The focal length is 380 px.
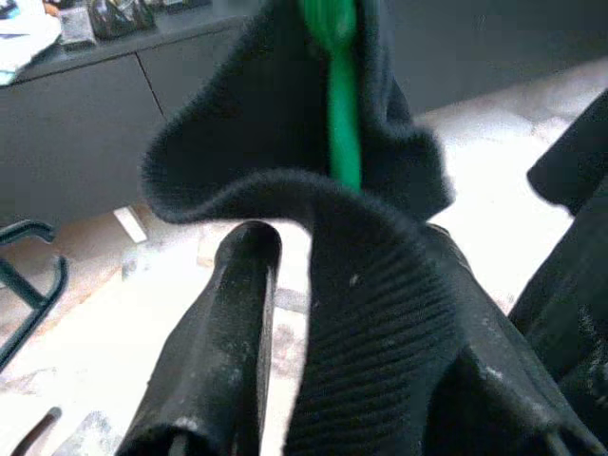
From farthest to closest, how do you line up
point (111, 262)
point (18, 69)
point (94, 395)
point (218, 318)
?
point (111, 262), point (94, 395), point (18, 69), point (218, 318)

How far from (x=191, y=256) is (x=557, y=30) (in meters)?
1.099

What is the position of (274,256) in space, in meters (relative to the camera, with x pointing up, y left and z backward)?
(-0.006, 0.007, -0.086)

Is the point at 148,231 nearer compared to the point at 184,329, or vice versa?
the point at 184,329

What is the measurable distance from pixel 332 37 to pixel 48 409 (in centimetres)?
99.3

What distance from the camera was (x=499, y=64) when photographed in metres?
0.965

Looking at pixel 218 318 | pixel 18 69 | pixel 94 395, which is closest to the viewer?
pixel 218 318

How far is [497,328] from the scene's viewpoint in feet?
0.197

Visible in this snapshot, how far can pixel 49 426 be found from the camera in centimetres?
77.2

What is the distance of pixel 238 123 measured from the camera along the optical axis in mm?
79

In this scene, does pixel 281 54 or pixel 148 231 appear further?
pixel 148 231

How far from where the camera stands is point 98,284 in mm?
994

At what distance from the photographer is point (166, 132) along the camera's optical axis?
2.96 inches

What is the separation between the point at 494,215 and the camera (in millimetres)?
1001

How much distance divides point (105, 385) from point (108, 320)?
162mm

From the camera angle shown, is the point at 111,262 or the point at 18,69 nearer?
the point at 18,69

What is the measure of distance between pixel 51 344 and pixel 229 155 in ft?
3.418

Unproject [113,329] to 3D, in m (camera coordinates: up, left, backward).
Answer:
(-0.233, 0.458, -0.903)

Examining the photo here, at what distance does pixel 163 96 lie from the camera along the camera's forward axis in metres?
0.739

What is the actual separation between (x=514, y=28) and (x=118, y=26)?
0.868m

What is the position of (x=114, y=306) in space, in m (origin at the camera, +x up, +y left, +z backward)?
(-0.187, 0.477, -0.944)

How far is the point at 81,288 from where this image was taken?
0.992m
